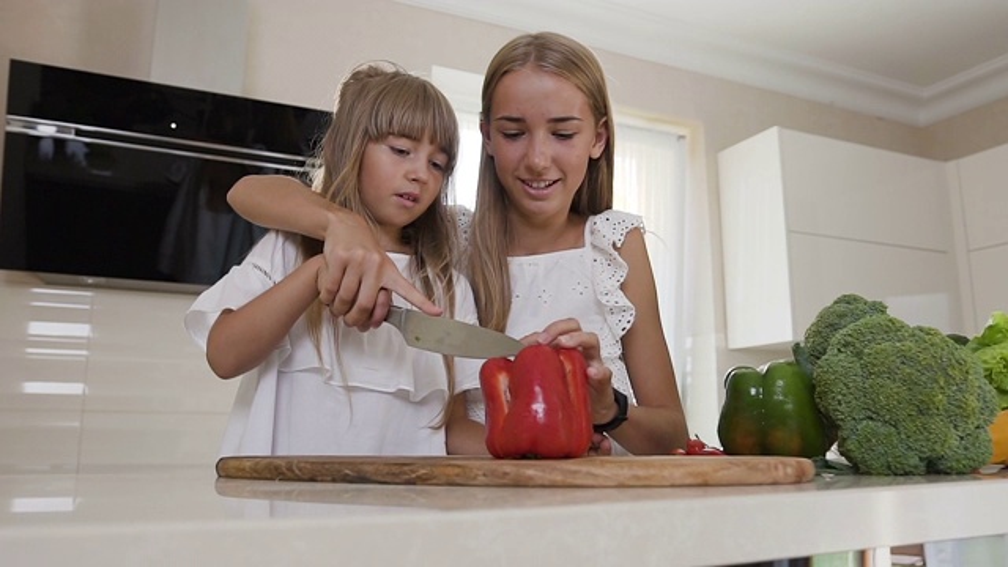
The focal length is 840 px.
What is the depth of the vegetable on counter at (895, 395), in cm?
68.2
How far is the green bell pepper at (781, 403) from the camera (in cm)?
75.4
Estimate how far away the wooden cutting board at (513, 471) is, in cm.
50.1
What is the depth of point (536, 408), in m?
0.684
